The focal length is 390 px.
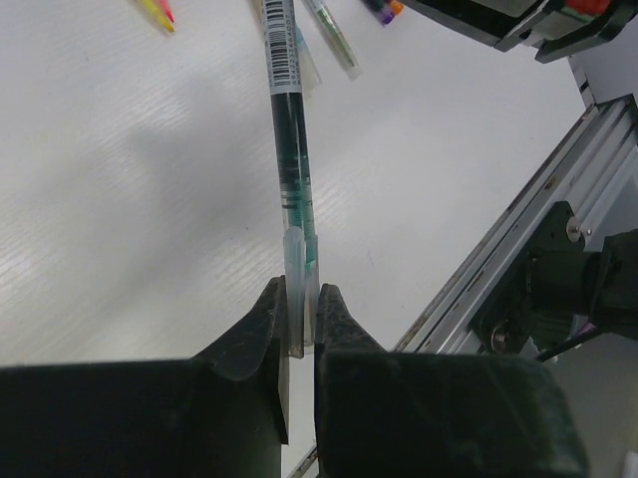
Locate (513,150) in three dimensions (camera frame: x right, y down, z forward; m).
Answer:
(0.199, -0.097, 0.402)

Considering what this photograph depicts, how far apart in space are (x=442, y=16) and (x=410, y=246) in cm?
23.0

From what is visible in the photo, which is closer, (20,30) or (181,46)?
(20,30)

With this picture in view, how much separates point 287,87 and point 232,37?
0.168 m

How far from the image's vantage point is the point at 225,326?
0.821 feet

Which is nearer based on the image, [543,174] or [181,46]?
[181,46]

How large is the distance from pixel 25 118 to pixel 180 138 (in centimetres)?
7.6

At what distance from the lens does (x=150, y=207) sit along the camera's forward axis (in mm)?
226

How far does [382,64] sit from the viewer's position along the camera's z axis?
312 mm

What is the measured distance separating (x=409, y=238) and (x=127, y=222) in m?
0.214

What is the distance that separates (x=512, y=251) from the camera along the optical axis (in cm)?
39.3

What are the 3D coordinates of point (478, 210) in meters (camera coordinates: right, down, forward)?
(0.151, -0.033, 0.375)

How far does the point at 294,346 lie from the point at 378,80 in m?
0.254

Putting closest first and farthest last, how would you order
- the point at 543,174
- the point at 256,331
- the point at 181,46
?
1. the point at 256,331
2. the point at 181,46
3. the point at 543,174

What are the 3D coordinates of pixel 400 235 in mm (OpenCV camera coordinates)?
(65, -8, 324)

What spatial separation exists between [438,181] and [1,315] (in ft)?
1.042

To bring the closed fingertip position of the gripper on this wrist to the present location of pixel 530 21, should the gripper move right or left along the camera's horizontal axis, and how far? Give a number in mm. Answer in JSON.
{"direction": "right", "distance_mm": 57}

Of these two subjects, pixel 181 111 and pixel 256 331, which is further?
pixel 181 111

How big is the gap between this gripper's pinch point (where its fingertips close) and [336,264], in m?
0.143

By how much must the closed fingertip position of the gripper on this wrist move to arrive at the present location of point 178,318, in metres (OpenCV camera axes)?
(-0.081, 0.028, 0.086)

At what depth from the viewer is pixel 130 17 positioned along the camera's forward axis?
0.219 metres

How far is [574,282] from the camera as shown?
0.353 m

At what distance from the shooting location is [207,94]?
0.794ft

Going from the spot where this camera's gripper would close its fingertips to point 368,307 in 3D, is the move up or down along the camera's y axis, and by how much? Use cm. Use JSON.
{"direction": "down", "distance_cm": 3.3}

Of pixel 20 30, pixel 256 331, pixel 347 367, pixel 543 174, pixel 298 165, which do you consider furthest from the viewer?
pixel 543 174

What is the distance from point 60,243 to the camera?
20.4 cm

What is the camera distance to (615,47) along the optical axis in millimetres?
471
